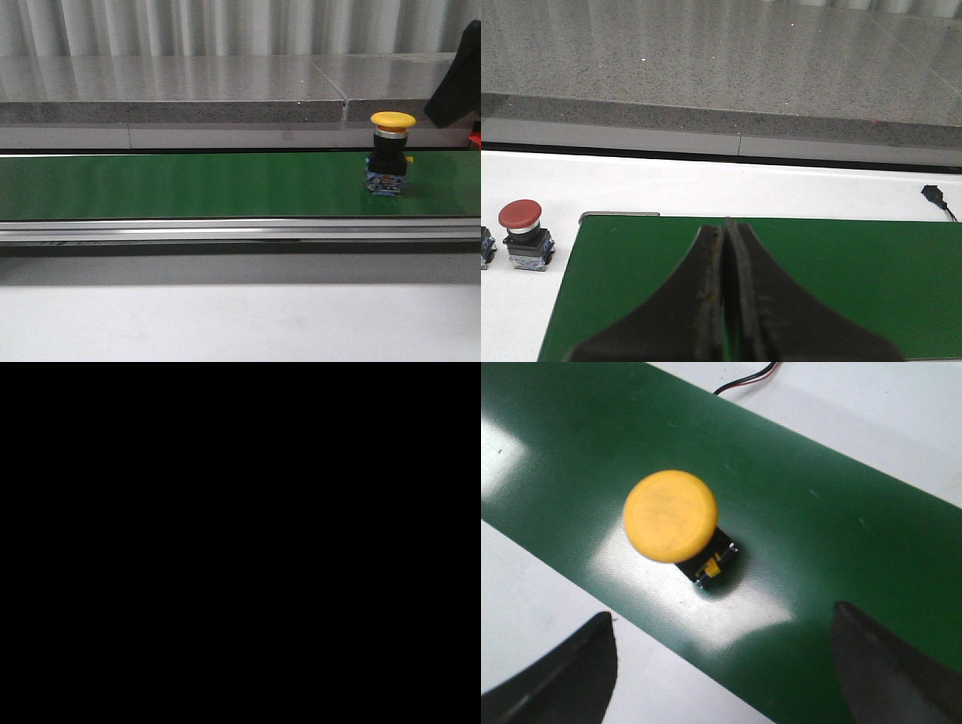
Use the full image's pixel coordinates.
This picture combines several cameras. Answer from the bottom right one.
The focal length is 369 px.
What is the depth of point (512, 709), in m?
0.07
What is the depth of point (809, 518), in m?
0.21
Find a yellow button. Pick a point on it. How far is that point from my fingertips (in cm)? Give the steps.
Where the fingertips would meet: pixel (728, 636), depth ≈ 11.7 cm
Yellow button: pixel (670, 516), depth ≈ 14.0 cm
Forward = object depth - fingertip depth = 14.0 - 11.7 = 2.3 cm
Right of the fingertips ≈ -2.2 cm
Down from the fingertips ≈ -3.8 cm
Distance = √(forward² + right² + down²) = √(2.3² + (-2.2)² + (-3.8)²) = 5.0 cm
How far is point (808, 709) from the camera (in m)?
0.18
